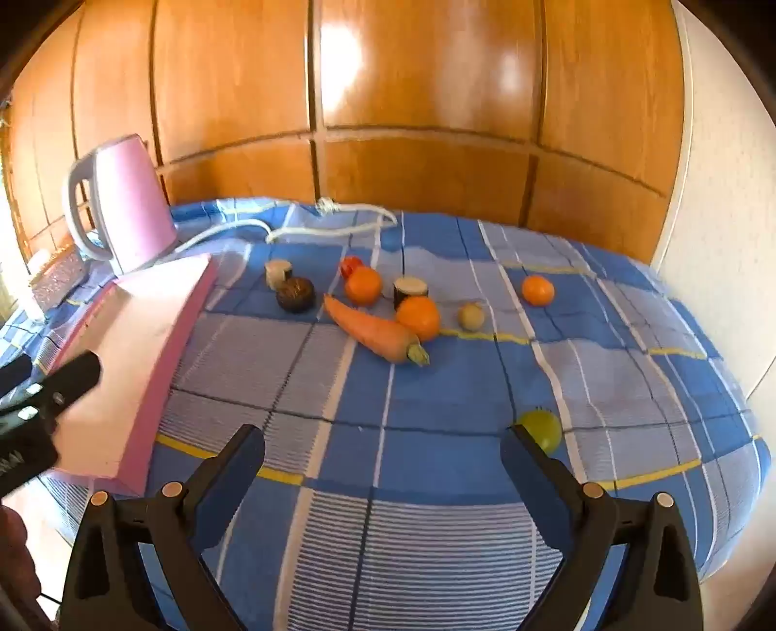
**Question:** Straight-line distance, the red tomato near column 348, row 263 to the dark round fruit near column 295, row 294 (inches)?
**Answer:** 3.0 in

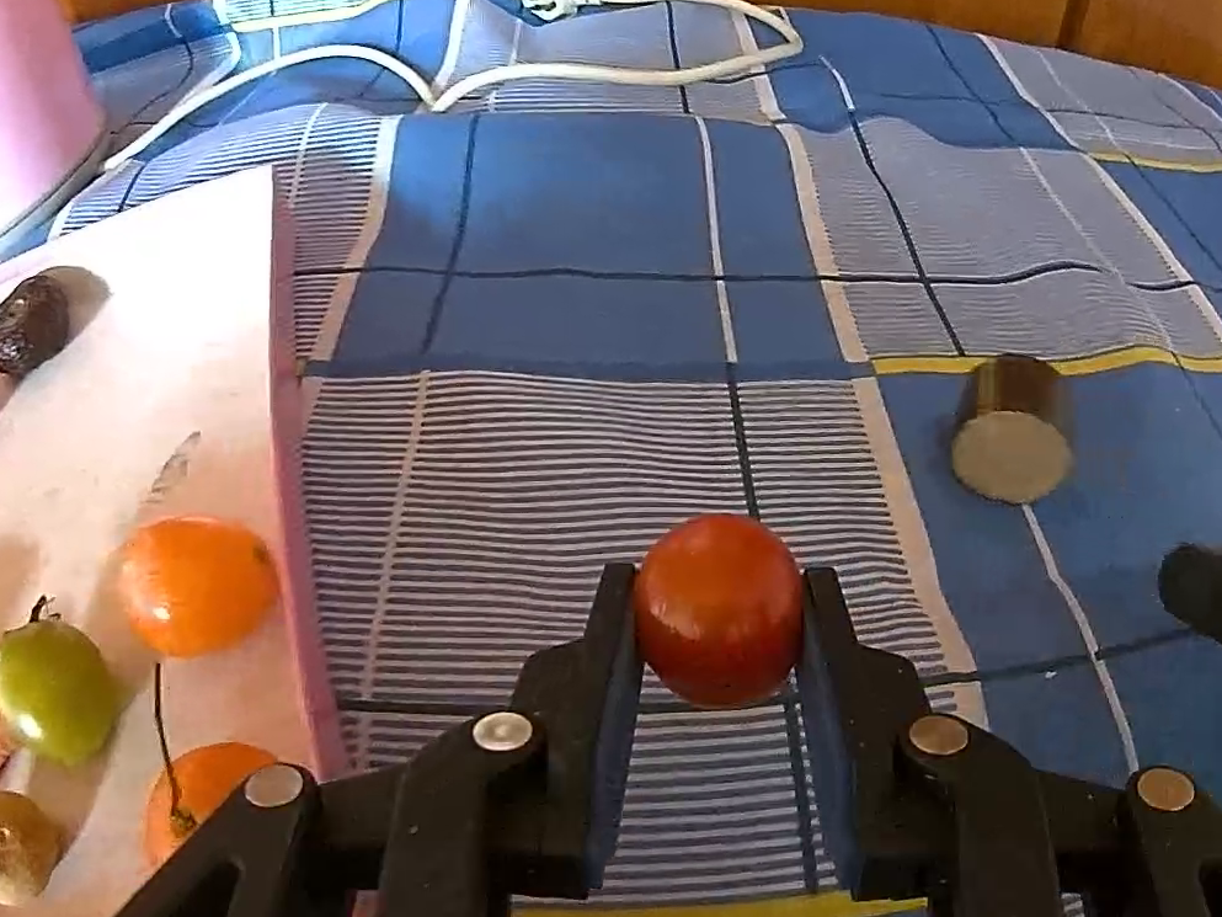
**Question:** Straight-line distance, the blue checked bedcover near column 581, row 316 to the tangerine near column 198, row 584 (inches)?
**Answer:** 5.7 in

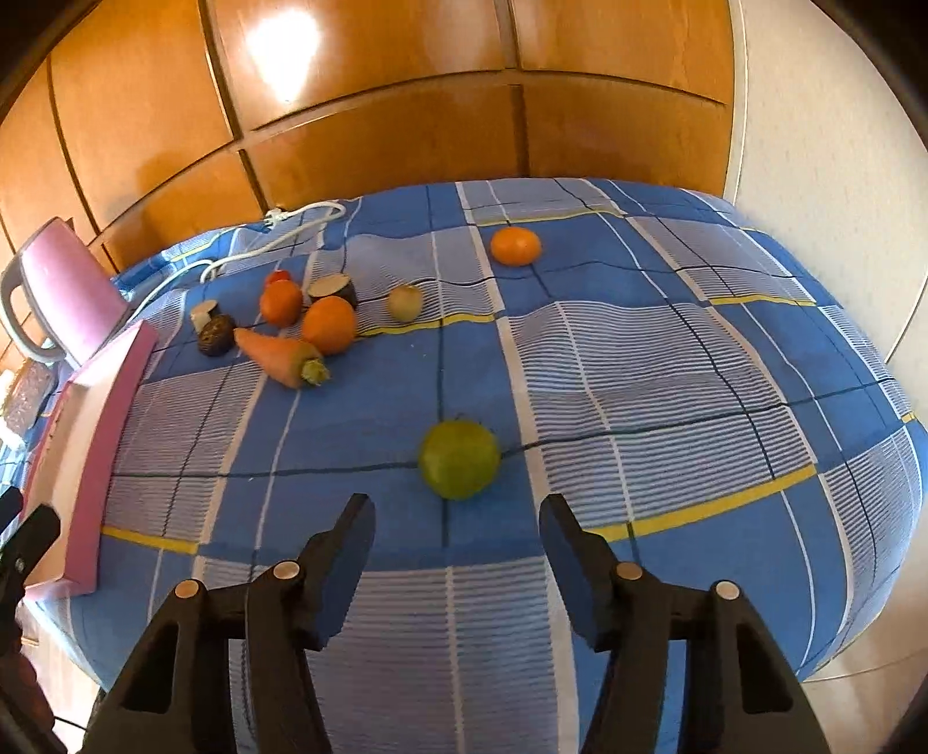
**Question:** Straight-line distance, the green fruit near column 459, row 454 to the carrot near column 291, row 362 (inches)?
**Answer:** 4.8 in

